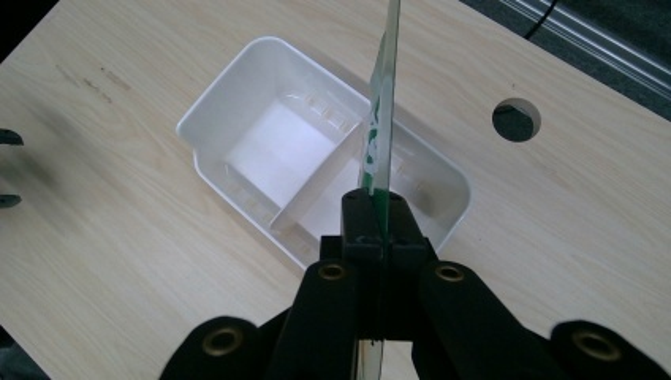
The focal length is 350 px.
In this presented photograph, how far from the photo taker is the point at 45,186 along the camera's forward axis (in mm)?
405

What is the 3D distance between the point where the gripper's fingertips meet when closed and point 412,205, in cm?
25.6

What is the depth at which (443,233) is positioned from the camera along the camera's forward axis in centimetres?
28.3

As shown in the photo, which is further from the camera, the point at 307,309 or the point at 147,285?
the point at 147,285

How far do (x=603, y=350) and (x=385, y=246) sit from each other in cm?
4.2

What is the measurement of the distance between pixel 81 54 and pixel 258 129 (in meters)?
0.26

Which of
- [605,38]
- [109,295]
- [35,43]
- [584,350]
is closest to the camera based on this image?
[584,350]

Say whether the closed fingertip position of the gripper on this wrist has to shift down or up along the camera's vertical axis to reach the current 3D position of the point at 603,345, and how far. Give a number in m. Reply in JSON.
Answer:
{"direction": "down", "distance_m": 0.018}

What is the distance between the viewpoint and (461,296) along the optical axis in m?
0.06

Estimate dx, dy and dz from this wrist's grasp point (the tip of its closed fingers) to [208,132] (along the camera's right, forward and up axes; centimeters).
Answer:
(-13.1, 21.8, 6.2)

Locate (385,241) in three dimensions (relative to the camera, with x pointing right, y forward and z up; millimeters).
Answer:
(12, 82, -12)

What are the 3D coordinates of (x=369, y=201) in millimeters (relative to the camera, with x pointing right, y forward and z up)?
(11, 111, -4)

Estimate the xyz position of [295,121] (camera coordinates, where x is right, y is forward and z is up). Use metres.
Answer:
(-0.044, 0.384, 0.076)

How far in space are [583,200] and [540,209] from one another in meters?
0.04

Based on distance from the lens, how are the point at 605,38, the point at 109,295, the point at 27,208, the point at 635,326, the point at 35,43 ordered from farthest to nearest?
the point at 605,38 > the point at 35,43 > the point at 27,208 > the point at 109,295 > the point at 635,326

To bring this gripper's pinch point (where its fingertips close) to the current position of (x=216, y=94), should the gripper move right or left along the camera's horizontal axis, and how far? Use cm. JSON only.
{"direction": "left", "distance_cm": 11.5}

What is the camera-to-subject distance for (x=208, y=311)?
360 mm

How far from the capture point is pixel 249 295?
359 millimetres

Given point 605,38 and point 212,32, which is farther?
point 605,38

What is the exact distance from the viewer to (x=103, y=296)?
0.37m

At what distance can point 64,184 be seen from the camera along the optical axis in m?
0.40

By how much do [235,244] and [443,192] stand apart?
0.22m

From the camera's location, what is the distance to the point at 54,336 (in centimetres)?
37.1

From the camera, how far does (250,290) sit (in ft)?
1.18

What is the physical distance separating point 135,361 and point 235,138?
0.843 ft

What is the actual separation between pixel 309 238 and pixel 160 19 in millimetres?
336
